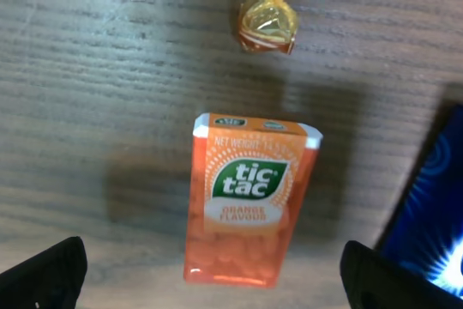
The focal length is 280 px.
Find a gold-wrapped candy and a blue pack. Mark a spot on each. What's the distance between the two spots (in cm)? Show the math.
Gold-wrapped candy: pixel (265, 25), depth ≈ 7.8 cm
Blue pack: pixel (445, 214), depth ≈ 8.7 cm
Gap in the image plane ≈ 8.1 cm
Depth gap = 8.7 − 7.8 = 0.9 cm
Total distance = √(gap in the image plane² + depth gap²) = √(8.1² + 0.9²) = 8.1 cm
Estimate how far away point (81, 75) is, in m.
0.085
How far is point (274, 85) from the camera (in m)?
0.086
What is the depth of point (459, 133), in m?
0.085
